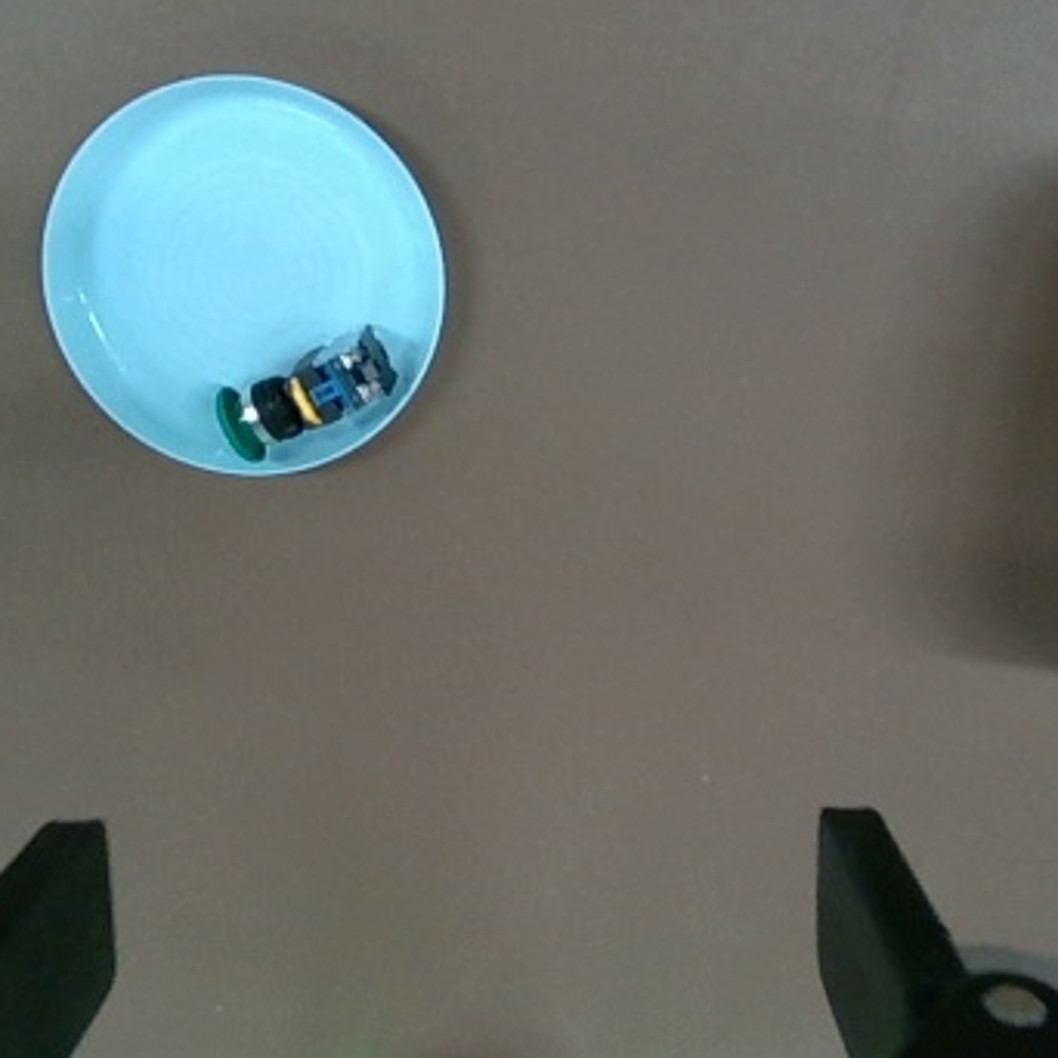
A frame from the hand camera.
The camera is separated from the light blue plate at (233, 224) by 22.1 inches.
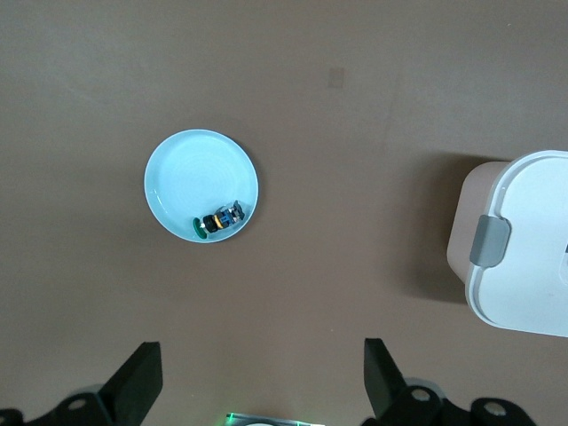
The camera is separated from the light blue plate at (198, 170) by 22.3 inches.
